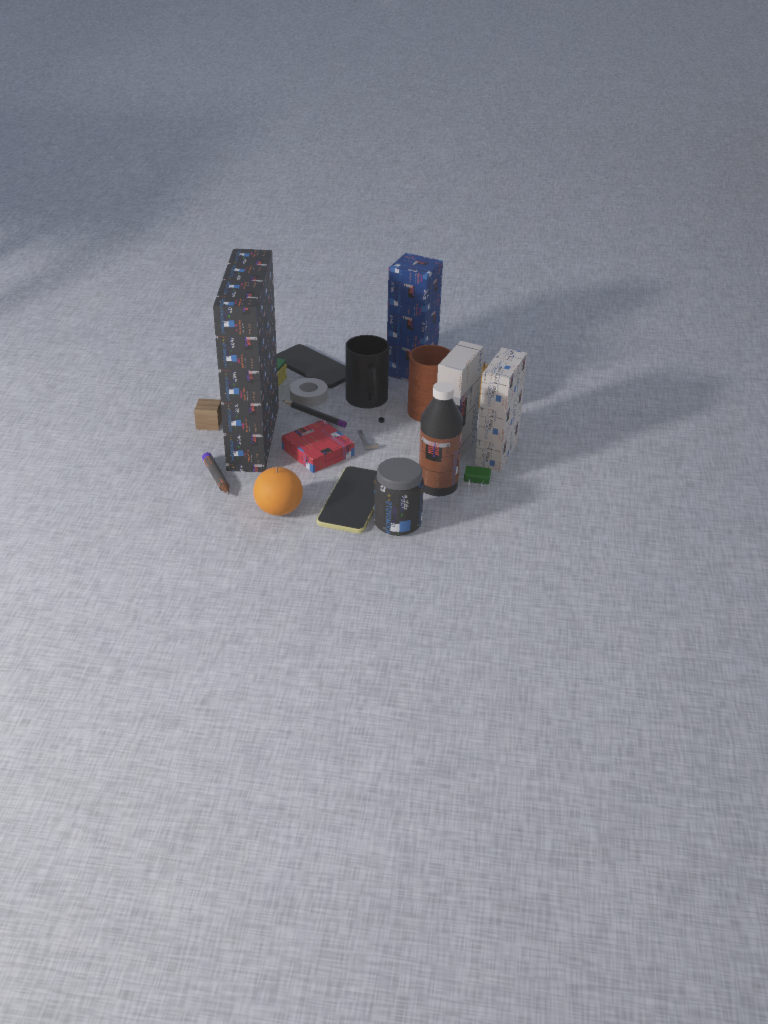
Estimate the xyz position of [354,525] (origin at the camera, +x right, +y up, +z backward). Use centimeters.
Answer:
(-4.2, -1.9, -156.9)

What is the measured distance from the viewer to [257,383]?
158.9 centimetres

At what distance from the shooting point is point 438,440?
1584mm

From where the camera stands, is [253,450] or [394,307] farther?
[394,307]

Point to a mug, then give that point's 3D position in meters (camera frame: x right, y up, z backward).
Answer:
(366, 371), at (-0.029, 0.231, -1.797)

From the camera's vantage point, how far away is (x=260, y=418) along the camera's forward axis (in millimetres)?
1625

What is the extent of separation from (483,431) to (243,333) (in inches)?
15.51

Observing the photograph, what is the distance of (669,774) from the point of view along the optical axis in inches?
48.43

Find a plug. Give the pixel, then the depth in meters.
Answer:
(477,475), 1.664 meters

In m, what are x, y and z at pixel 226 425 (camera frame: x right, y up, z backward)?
(-0.235, 0.129, -1.634)

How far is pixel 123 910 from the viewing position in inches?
42.55

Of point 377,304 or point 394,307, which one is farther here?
point 377,304

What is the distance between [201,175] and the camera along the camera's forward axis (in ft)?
8.825

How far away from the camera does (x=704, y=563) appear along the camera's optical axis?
153.0 cm

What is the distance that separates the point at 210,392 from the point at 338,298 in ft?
1.385

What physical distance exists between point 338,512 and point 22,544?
0.447 meters

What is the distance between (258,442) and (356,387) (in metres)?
0.244

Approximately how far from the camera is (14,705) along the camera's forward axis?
4.242 feet

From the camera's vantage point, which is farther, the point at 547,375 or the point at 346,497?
the point at 547,375
